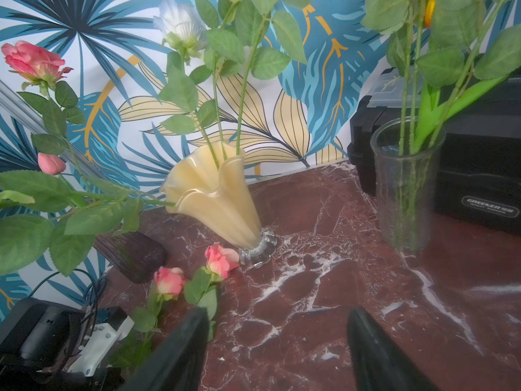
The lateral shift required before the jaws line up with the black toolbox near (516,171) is 29.0 centimetres to the right.
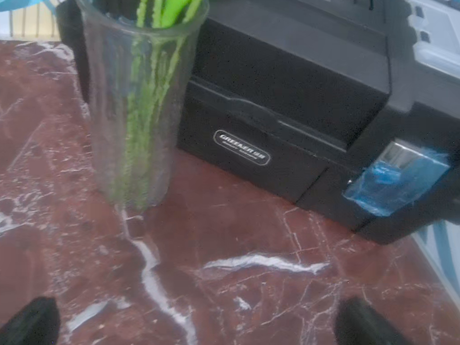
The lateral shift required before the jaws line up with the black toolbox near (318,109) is 9.9 centimetres to the right.
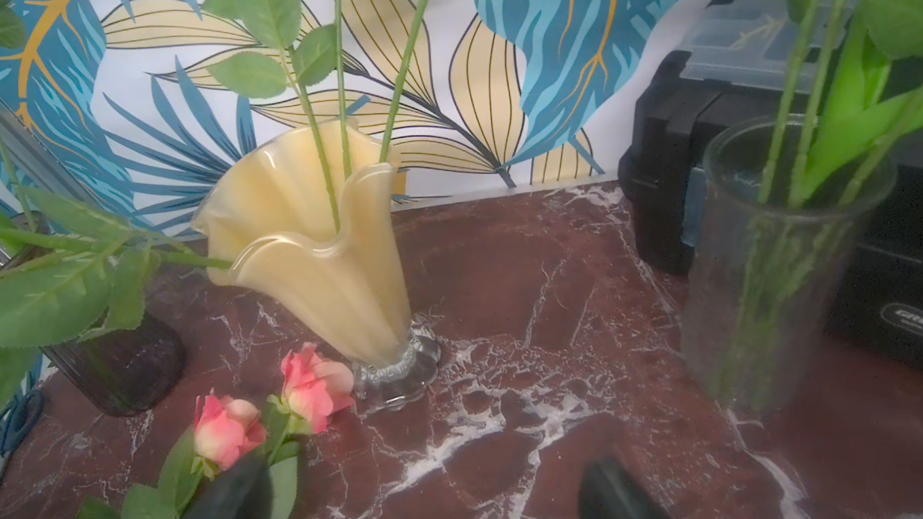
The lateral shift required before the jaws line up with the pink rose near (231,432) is 17.2 centimetres to the left.
